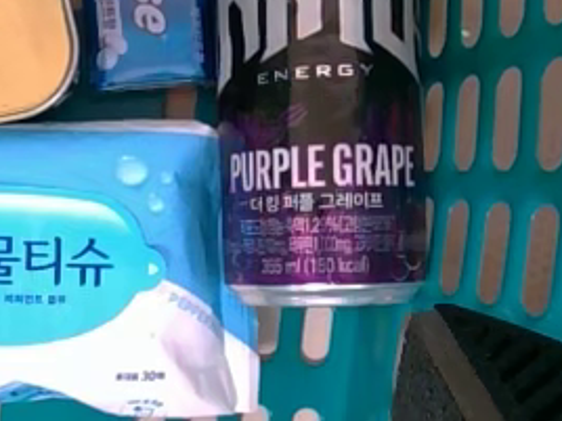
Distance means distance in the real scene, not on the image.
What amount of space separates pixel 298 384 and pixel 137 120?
0.350 feet

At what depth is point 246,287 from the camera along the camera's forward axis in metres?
0.22

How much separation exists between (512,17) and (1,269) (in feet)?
0.49

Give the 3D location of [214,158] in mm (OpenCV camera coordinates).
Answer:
(-20, -15, 238)

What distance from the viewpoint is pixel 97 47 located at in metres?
0.24

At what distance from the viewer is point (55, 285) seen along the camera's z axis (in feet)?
0.72

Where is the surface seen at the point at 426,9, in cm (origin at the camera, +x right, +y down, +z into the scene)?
(4.2, -6.0, 25.8)

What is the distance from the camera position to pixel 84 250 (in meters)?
0.22

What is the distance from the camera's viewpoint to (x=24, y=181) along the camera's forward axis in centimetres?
22.0

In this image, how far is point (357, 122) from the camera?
216 millimetres

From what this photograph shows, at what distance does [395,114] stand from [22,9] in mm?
102

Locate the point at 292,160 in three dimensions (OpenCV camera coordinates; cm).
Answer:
(0.2, -1.3, 21.6)

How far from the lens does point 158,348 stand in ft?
0.75

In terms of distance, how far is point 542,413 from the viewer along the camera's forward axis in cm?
9.7

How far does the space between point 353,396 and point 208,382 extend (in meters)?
0.06

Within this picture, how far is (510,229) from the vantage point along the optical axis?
20.8 centimetres
